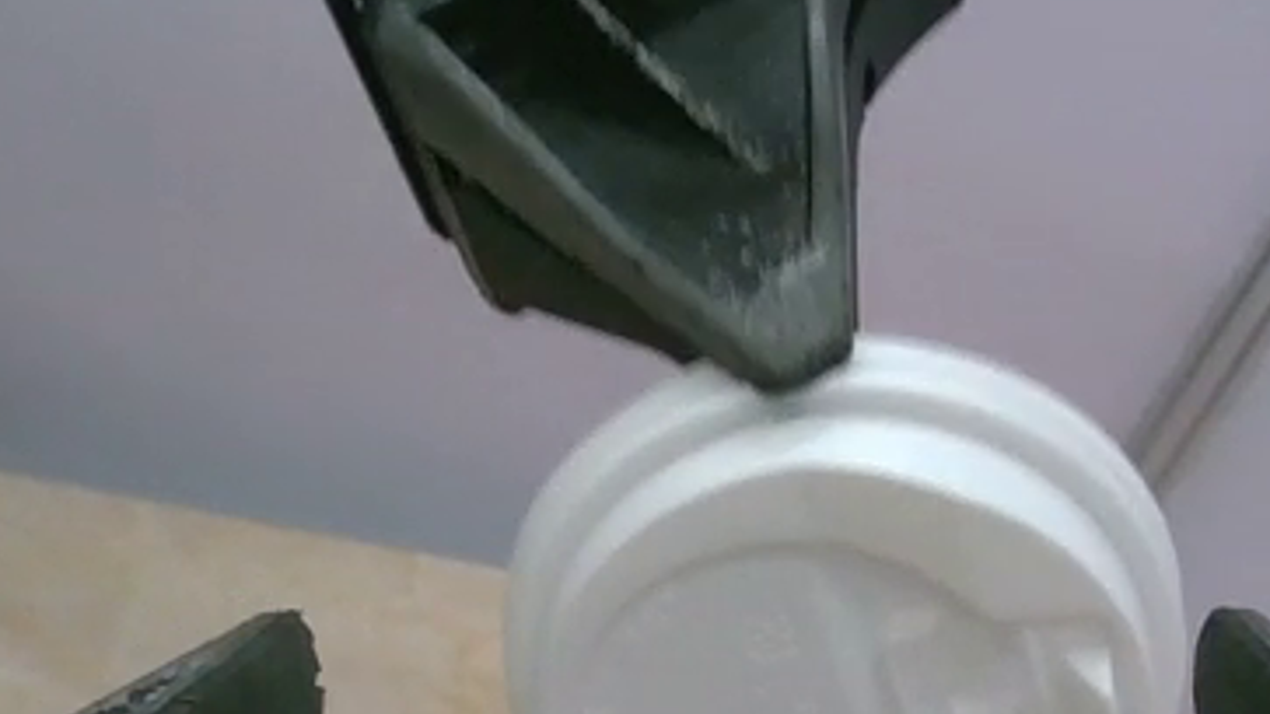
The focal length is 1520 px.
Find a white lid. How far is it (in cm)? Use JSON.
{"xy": [844, 575], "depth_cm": 17.5}
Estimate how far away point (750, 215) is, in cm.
18.9
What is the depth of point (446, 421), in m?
0.795
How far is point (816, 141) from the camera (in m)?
0.195
